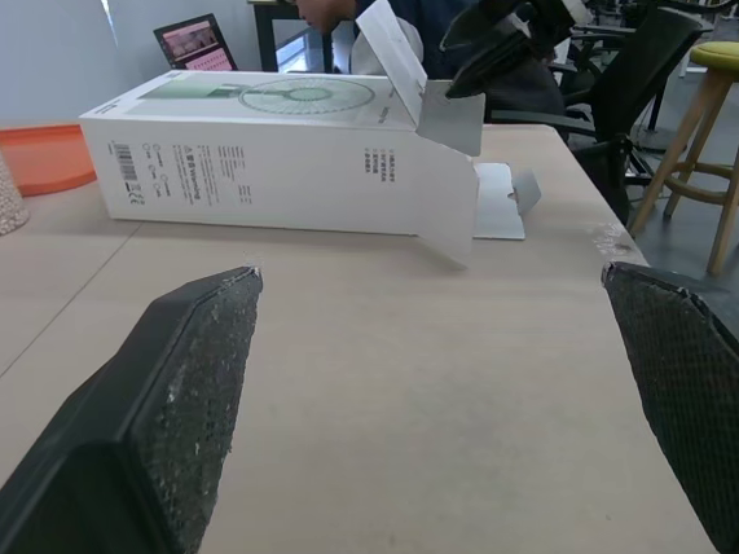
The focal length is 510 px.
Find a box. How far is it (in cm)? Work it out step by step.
Pixel: (333, 153)
Endpoints: (166, 221), (482, 111)
Size in the image = sqrt((482 - 166)^2 + (221 - 111)^2) = 335 px
Actual size: about 26.0 cm
Depth = focal length * actual size / size in the image = 510 * 26.0 / 335 = 39.6 cm
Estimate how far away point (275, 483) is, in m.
0.210
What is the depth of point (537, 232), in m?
0.408
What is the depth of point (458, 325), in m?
0.304
